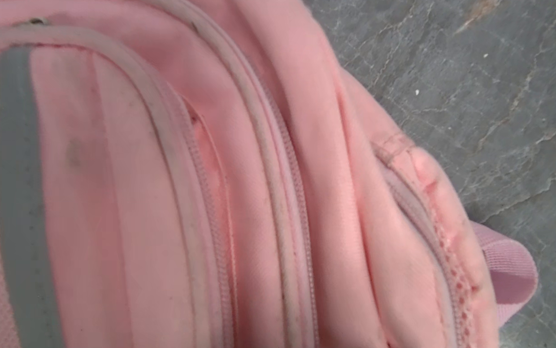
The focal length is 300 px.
Input: Which is the more faraway one, the surface at column 349, row 271 or the surface at column 505, row 158?
Output: the surface at column 505, row 158
Input: Which is the more faraway one, the surface at column 552, row 42 or the surface at column 397, row 333?
Output: the surface at column 552, row 42
Input: What is the true 3D distance from the surface at column 552, row 42 to the surface at column 46, row 199 (mm)?
Output: approx. 259 millimetres
Input: Find the depth of the surface at column 334, row 209. Measure in mm.
Output: approx. 90 millimetres
Input: Given 50 millimetres, is the surface at column 46, row 199 nearer the camera than that? Return a boolean.
Output: false
Input: In this image, is the surface at column 421, row 335 over 200 millimetres away from the camera? Return a boolean.
Output: false
